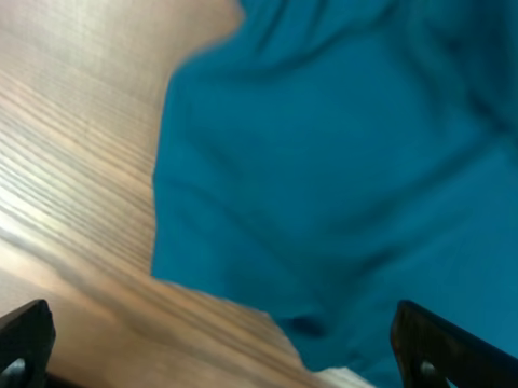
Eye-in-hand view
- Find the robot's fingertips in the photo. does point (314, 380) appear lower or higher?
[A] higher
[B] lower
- [B] lower
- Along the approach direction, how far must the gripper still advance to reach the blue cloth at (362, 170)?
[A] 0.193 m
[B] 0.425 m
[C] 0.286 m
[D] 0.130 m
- [A] 0.193 m
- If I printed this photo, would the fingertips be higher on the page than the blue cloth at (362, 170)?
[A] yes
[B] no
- [B] no
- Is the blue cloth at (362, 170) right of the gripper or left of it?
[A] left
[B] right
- [B] right
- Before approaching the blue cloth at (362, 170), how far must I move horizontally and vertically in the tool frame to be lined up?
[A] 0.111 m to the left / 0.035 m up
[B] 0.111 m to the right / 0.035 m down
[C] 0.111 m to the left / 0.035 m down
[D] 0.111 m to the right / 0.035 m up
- [B] 0.111 m to the right / 0.035 m down
